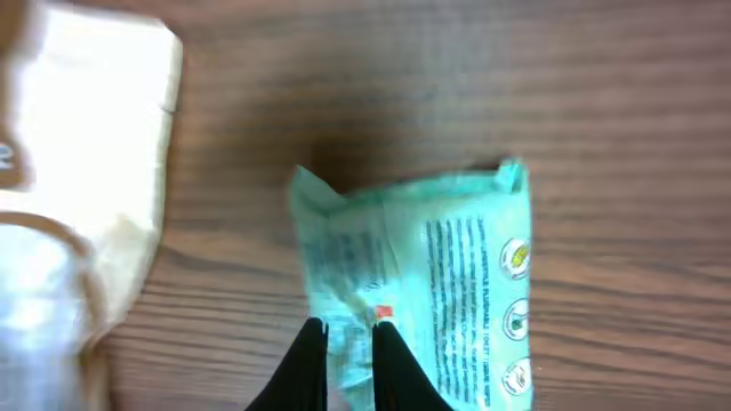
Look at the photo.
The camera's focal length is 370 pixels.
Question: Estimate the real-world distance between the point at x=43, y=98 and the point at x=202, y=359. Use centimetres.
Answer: 10.9 centimetres

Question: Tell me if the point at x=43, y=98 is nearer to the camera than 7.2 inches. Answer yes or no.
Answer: yes

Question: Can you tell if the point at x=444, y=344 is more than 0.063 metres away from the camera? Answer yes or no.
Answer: yes

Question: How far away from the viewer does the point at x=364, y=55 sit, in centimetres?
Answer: 12.8 centimetres

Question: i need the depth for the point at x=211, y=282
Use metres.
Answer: 0.144 metres

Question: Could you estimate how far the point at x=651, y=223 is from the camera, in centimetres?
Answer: 13.7 centimetres

